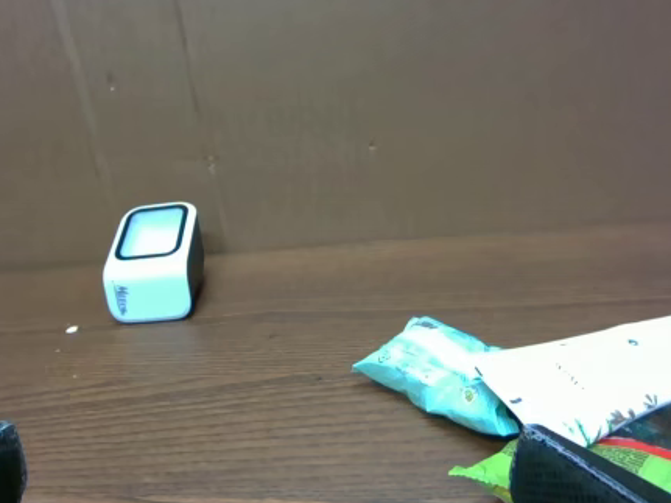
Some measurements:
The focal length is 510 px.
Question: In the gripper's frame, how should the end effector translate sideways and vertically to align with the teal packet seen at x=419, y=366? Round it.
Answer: Right 11cm and down 14cm.

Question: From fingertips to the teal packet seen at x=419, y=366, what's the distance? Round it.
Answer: Approx. 28cm.

